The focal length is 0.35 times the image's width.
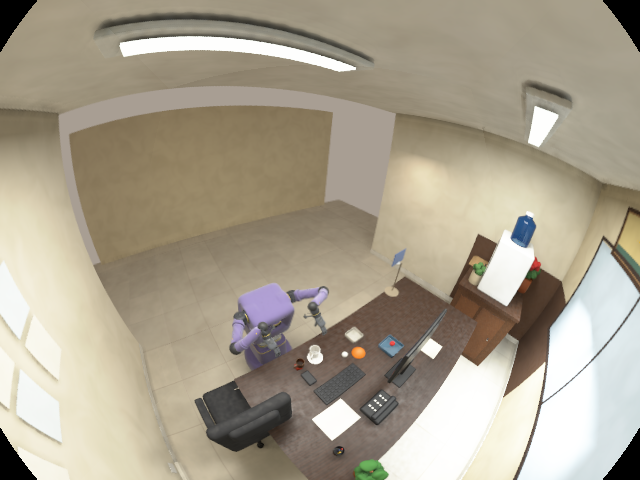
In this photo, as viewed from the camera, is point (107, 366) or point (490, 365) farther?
point (490, 365)

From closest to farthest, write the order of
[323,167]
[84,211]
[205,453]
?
[205,453] < [84,211] < [323,167]

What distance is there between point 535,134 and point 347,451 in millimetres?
2544

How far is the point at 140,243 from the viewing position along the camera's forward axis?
3768 mm

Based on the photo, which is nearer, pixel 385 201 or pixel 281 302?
pixel 281 302

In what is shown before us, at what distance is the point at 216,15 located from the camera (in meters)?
0.397

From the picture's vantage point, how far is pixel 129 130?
8.937ft

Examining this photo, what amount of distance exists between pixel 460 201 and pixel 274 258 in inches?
134.54

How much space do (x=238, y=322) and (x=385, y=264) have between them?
338.6 centimetres

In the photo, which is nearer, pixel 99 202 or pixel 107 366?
pixel 107 366

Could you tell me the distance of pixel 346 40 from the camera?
0.661 m

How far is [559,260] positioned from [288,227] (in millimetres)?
5462

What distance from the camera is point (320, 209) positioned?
6573mm

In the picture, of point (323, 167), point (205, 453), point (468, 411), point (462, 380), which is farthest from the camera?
point (323, 167)

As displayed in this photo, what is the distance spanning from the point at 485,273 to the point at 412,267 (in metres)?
1.855

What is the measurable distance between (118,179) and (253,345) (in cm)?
402.8

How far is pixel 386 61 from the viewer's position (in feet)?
2.797

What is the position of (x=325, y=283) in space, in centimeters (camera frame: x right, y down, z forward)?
(9.2, 73.1, 370.6)

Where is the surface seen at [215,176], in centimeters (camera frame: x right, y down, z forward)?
(-228.8, -139.0, 439.3)

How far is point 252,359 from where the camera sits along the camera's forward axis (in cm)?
213.8

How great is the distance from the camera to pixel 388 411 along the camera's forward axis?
124.9 cm

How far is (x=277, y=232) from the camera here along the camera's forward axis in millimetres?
5122

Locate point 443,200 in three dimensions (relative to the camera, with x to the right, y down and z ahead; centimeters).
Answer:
(196.4, -62.8, 314.5)
